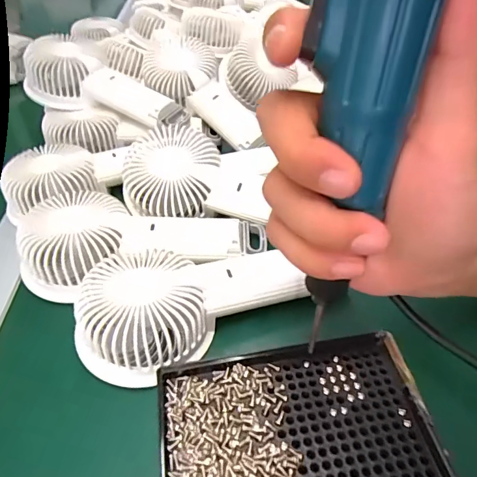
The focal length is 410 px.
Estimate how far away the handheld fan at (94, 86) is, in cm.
41.6
